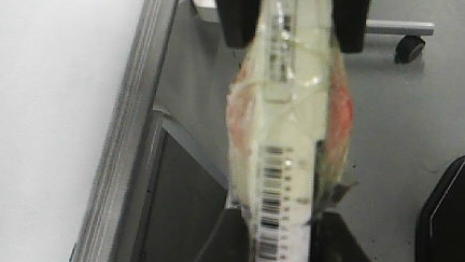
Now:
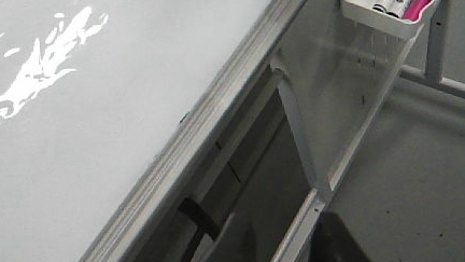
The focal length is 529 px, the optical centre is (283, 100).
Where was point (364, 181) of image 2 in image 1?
hidden
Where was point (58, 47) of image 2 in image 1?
out of view
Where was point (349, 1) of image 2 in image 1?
[204, 7]
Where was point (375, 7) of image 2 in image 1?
hidden
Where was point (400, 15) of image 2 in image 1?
hidden
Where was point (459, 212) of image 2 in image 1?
[363, 140]
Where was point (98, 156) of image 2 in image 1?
out of view
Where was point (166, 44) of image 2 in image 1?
[17, 181]
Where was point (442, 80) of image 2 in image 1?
hidden
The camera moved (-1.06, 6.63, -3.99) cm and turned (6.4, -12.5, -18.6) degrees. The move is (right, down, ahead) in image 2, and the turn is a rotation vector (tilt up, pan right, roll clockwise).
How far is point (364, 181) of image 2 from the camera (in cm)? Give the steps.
In image 1: hidden, so can't triangulate
Depth by eye: about 117.5 cm
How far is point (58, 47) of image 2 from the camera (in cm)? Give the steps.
In image 1: out of view, so can't triangulate
Depth by eye: about 27.3 cm
